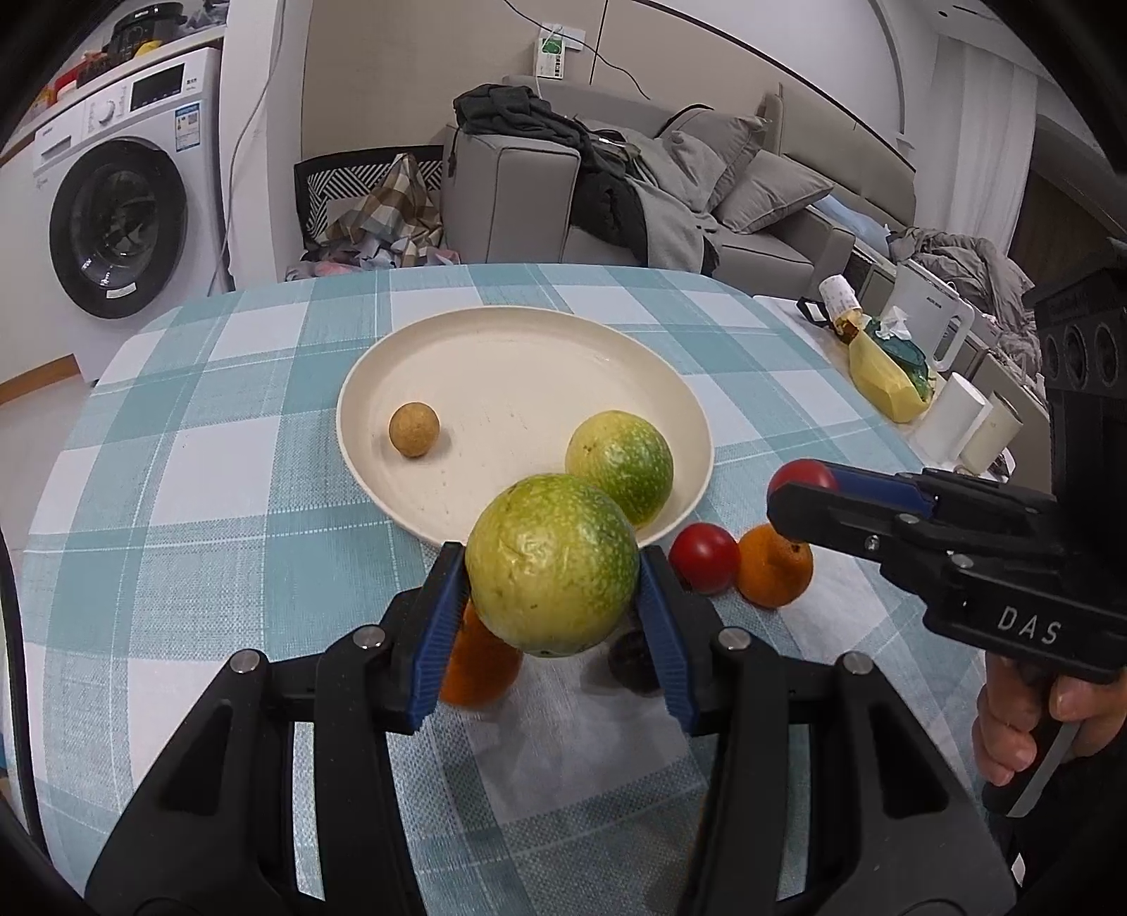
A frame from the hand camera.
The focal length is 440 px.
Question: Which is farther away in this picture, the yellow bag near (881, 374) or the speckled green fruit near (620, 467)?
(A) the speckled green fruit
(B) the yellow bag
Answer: B

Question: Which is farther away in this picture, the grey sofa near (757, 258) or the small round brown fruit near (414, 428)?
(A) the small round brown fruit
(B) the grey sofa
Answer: B

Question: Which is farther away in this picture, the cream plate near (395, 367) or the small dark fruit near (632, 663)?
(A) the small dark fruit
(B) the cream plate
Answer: B

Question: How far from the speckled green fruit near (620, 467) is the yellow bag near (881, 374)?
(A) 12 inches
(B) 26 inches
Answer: B

